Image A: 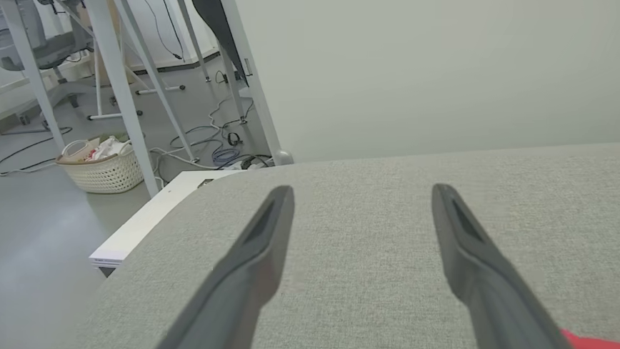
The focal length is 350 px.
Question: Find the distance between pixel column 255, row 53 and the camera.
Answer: 71.3 cm

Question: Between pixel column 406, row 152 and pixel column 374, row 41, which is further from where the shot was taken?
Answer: pixel column 406, row 152

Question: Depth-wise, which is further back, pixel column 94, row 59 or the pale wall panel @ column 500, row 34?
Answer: pixel column 94, row 59

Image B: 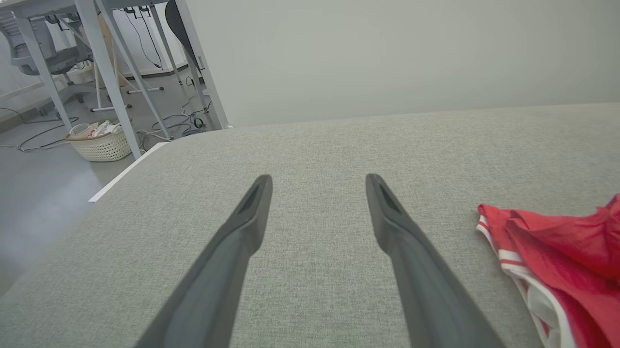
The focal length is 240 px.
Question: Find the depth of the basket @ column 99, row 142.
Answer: 119.8 cm

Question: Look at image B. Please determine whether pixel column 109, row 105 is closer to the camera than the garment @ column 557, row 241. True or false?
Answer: false

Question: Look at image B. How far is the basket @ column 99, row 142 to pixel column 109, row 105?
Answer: 137.1 cm

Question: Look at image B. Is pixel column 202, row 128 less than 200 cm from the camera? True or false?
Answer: true

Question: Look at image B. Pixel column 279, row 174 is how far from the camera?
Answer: 31.3 cm

